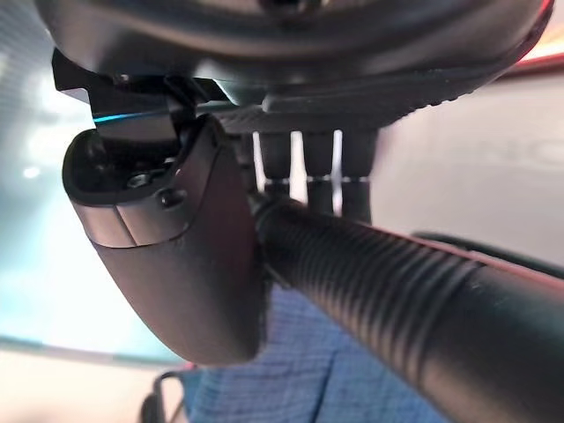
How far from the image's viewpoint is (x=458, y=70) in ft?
0.187

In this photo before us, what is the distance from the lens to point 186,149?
62 mm

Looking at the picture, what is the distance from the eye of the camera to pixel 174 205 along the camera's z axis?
61 millimetres

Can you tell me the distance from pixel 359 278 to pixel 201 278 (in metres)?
0.041

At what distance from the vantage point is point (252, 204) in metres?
0.108

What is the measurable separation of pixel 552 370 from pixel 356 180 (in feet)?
0.296

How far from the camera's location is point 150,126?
0.189ft

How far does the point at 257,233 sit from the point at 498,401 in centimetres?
7.3

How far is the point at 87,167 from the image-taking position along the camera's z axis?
0.062 metres

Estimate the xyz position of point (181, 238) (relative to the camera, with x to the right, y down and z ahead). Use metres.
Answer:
(-0.024, 0.004, 0.065)

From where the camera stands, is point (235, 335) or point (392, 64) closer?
point (392, 64)

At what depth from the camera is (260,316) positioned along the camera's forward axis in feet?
0.303

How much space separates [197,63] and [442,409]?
0.077 metres

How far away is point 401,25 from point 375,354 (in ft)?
0.214

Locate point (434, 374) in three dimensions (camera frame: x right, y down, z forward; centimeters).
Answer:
(2.8, 2.8, 4.8)

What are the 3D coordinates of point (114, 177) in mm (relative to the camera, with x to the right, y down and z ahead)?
(-38, -10, 61)

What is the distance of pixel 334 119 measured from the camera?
8.8 cm

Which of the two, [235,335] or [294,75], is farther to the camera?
[235,335]

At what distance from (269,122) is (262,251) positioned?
4.4cm

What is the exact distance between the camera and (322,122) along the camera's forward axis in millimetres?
90
